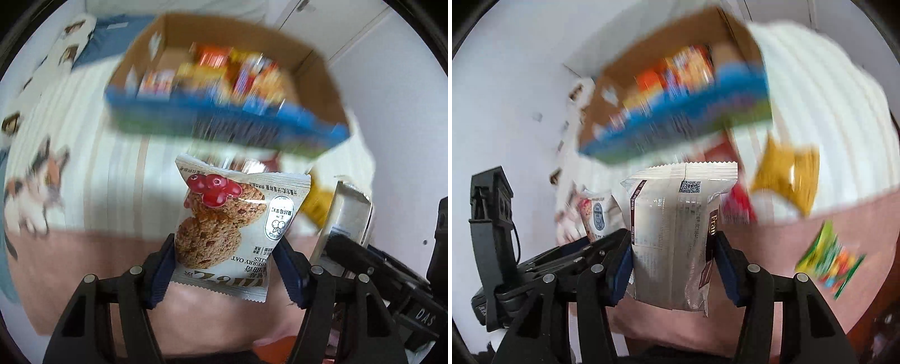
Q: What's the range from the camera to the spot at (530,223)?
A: 70.6 centimeters
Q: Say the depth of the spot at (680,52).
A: 30.1 centimeters
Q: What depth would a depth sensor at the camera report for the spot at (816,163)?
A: 16.3 centimeters
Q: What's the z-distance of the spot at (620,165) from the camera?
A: 34.8 centimeters
